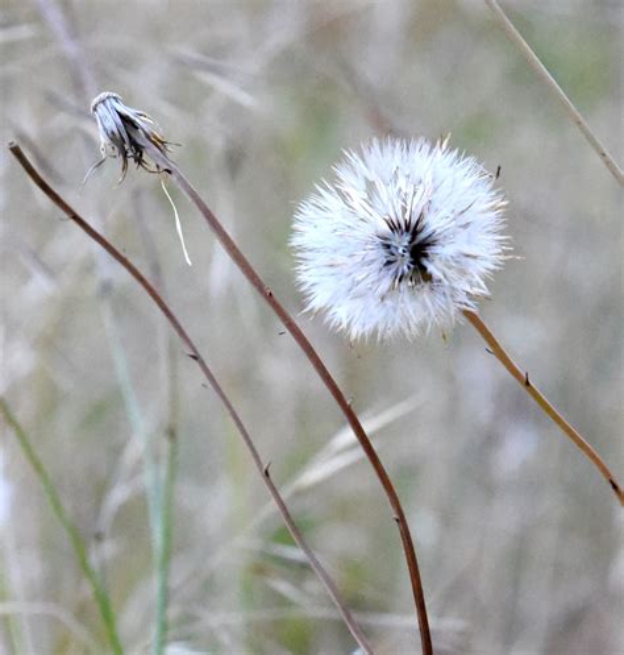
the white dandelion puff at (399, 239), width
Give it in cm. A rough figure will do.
4 cm
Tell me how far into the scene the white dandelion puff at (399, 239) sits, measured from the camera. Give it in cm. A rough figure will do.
29 cm
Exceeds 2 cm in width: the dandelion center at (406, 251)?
No
